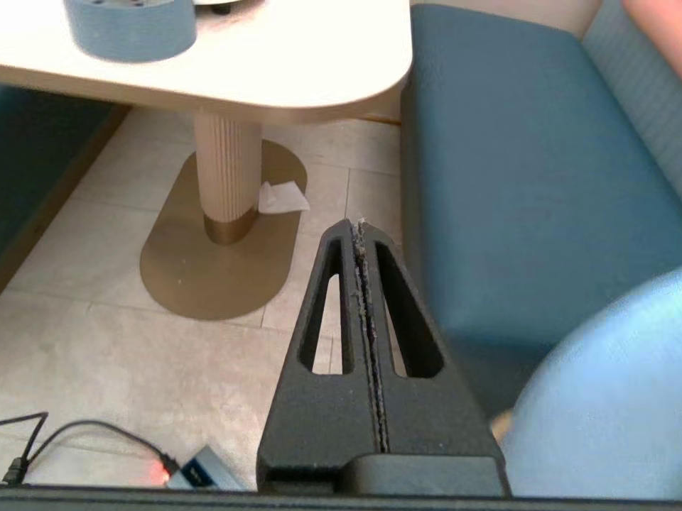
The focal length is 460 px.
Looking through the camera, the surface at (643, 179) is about 932 millimeters away.
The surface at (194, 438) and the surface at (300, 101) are 715 millimeters apart.
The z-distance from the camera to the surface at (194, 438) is 878 millimeters.
